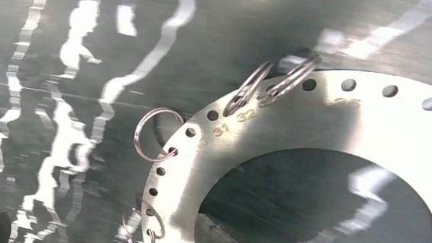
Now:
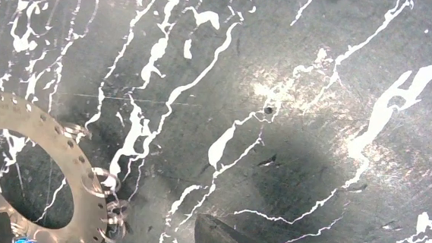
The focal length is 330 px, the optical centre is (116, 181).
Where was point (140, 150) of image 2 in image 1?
[78, 162]
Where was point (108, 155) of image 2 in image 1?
[38, 164]
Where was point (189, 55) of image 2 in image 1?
[130, 31]
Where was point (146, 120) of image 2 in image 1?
[80, 123]
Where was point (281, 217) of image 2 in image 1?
out of view
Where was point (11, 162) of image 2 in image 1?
out of view
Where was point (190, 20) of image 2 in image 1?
out of view
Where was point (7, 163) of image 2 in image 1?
out of view
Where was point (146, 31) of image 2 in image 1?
out of view
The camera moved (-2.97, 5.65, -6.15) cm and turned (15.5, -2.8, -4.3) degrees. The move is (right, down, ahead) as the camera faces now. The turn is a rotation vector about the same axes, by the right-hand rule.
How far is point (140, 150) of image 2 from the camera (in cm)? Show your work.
Match in image 1: (78, 162)
Lens distortion: small
Corrected for the turn = (78, 162) rotated by (-15.5, 2.8, 4.3) degrees = (92, 250)
Disparity in y = 250 - 150 = 100 px
Pixels from centre = 250 - 181 = 69 px
Depth = (focal length · move down - pixels from centre · move ahead) / disparity = (330 · 5.65 - 69 · (-6.15)) / 100 = (1864.5 - (-424.35)) / 100 = 2288.85 / 100 = 22.9 cm
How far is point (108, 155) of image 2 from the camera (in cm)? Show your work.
Match in image 1: (38, 164)
Lens distortion: small
Corrected for the turn = (38, 164) rotated by (-15.5, 2.8, 4.3) degrees = (52, 249)
Disparity in y = 249 - 155 = 94 px
Pixels from centre = 249 - 181 = 68 px
Depth = (focal length · move down - pixels from centre · move ahead) / disparity = (330 · 5.65 - 68 · (-6.15)) / 94 = (1864.5 - (-418.2)) / 94 = 2282.7 / 94 = 24.3 cm
